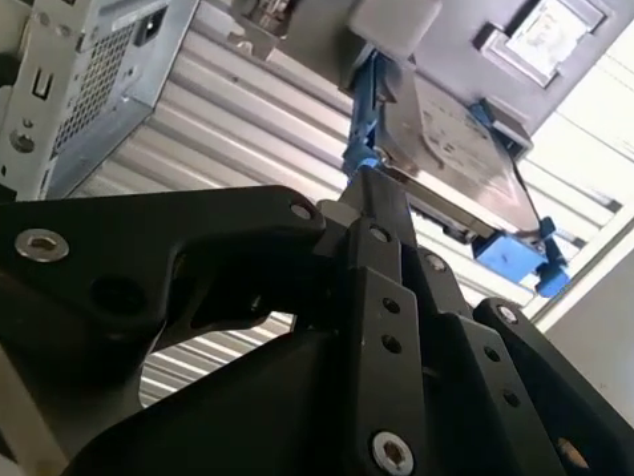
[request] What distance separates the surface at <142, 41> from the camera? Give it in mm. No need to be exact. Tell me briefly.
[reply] About 306 millimetres from the camera.
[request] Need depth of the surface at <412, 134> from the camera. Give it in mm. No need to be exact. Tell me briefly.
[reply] The camera is 248 millimetres from the surface at <412, 134>.
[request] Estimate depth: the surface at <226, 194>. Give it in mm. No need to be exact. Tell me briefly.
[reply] 104 millimetres from the camera.
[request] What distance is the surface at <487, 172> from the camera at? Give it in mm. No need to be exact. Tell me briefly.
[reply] Close to 267 millimetres.
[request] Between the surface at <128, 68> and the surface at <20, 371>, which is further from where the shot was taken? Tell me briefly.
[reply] The farther one is the surface at <128, 68>.
